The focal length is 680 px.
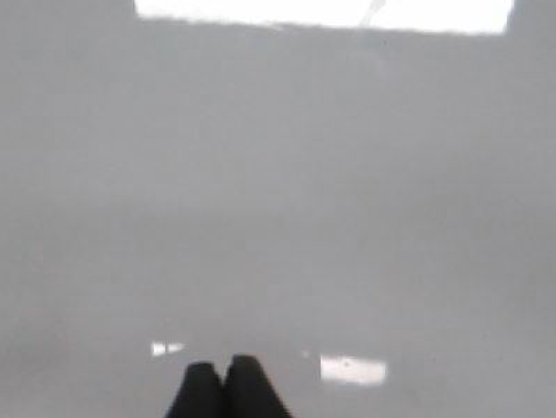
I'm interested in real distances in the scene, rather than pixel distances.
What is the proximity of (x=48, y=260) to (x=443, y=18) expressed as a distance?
0.218 meters

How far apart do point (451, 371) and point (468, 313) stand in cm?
2.8

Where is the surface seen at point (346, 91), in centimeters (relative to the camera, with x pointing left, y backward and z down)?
(-3.2, -32.9, -5.5)

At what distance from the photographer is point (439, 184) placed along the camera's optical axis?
1.080 feet

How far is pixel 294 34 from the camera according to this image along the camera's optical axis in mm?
328

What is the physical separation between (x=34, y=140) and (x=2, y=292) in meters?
0.074

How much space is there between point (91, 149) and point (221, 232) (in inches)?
2.92

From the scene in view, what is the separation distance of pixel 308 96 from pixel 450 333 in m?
0.129

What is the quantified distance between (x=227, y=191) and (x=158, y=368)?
0.090 meters

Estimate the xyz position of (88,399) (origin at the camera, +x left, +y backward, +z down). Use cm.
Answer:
(8.9, -31.7, 9.0)

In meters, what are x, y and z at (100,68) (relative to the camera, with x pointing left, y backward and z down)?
(0.085, -0.326, -0.068)

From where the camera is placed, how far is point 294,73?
1.076ft

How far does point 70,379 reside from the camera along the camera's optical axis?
317mm

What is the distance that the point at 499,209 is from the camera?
330 millimetres

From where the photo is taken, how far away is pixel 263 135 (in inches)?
12.89

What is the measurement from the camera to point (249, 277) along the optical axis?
0.324m

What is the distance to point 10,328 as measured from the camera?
318mm

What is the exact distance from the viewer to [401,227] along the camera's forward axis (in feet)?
1.076
